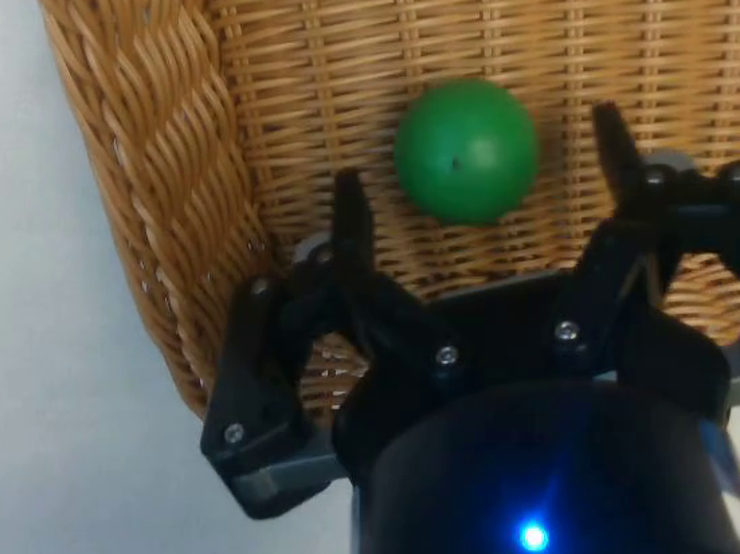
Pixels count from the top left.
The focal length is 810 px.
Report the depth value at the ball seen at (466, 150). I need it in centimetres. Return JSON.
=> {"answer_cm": 25}
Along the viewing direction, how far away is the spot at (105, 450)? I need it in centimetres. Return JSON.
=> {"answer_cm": 36}
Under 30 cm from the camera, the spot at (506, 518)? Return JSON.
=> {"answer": true}
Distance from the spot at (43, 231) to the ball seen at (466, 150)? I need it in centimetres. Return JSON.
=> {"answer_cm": 17}
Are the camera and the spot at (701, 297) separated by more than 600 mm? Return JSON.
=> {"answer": false}
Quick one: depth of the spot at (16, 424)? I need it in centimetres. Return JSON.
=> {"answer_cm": 35}
